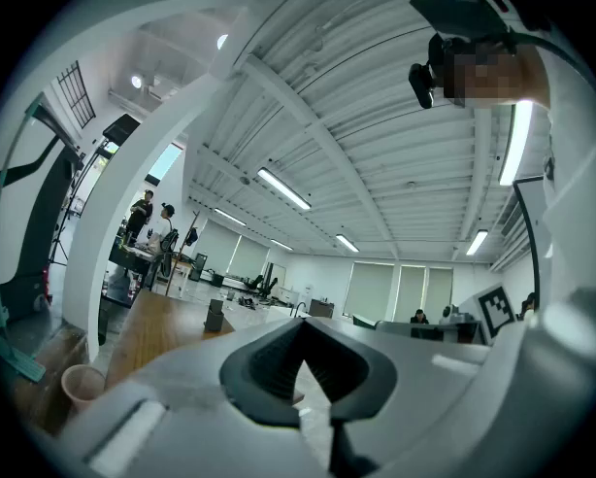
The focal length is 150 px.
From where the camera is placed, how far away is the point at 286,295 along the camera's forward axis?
17.464 feet

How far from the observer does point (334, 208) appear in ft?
10.19

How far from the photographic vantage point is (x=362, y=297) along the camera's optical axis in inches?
167.06

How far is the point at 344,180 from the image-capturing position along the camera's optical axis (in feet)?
7.42

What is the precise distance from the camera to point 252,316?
3267mm

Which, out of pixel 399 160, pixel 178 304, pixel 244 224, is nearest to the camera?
pixel 178 304

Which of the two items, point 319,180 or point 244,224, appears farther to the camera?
point 244,224

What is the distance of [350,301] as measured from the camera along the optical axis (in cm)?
438.4

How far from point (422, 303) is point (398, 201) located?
123.17 inches

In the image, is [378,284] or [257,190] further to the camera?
[378,284]

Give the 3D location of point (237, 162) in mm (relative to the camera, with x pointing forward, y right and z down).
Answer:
(2531, -1162, -1471)

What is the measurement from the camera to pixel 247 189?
338.3cm

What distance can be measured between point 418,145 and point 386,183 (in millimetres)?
778

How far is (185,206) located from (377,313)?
7397 mm

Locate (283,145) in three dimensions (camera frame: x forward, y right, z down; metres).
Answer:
(1.740, -0.184, -1.232)

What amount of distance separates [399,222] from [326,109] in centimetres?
265.3

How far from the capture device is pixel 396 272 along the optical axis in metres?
3.96

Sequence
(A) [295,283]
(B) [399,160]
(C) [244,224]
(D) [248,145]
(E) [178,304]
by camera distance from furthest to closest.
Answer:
1. (A) [295,283]
2. (C) [244,224]
3. (D) [248,145]
4. (B) [399,160]
5. (E) [178,304]

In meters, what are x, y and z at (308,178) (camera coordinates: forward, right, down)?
(2.465, 0.178, -1.065)

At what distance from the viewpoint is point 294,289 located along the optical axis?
549.9 cm

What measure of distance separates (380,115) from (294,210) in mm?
2691

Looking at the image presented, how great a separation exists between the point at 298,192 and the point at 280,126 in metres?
1.41
